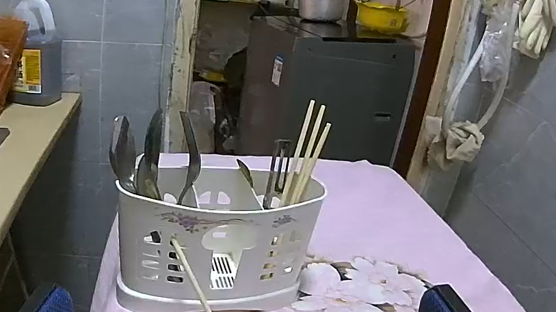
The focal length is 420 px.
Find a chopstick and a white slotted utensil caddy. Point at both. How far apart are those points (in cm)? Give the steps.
Chopstick: pixel (175, 245), depth ≈ 34.1 cm
White slotted utensil caddy: pixel (243, 251), depth ≈ 36.1 cm
Offset in the image plane ≈ 5.7 cm
Depth offset = 36.1 - 34.1 = 2.0 cm
Distance = sqrt(offset in the image plane^2 + depth offset^2) = sqrt(5.7^2 + 2.0^2) = 6.0 cm
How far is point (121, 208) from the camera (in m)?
0.340
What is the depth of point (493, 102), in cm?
97.1
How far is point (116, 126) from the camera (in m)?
0.326
